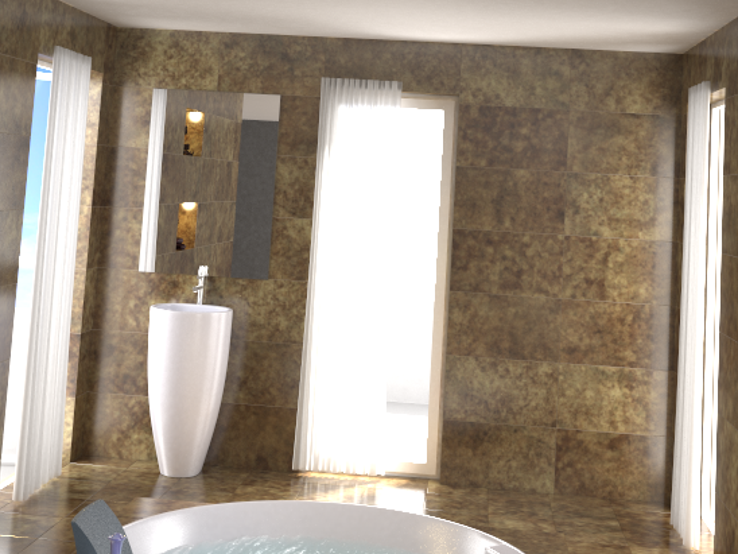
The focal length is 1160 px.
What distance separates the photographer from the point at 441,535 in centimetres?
535

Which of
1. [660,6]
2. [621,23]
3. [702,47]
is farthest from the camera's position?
[702,47]

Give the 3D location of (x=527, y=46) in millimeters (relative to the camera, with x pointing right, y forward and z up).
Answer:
(921, 6642, 1327)

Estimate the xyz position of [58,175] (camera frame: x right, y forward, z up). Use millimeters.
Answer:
(-1603, 6031, 522)

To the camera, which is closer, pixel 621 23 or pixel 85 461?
pixel 621 23

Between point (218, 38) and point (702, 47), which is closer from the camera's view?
point (702, 47)

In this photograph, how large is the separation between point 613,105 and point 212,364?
268 centimetres

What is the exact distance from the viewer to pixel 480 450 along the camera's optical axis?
684 cm

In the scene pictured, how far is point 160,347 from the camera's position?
21.5 ft

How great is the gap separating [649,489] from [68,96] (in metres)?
3.83

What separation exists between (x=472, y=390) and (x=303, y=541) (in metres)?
1.74

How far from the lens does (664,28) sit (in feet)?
18.5

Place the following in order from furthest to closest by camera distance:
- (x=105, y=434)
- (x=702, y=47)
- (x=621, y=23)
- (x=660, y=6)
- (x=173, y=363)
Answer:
(x=105, y=434) > (x=173, y=363) > (x=702, y=47) > (x=621, y=23) > (x=660, y=6)

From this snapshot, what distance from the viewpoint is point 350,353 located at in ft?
22.5

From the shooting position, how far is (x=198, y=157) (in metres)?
6.86

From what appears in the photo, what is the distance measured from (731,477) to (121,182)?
374 cm

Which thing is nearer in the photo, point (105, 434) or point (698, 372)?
point (698, 372)

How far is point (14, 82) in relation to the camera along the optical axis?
544cm

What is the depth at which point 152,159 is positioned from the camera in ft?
22.6

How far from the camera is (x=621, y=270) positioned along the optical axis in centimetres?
669

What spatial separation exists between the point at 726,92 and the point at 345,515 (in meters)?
2.60

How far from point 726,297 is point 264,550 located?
2.30m

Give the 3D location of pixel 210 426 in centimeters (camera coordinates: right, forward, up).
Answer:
(-87, 669, -80)
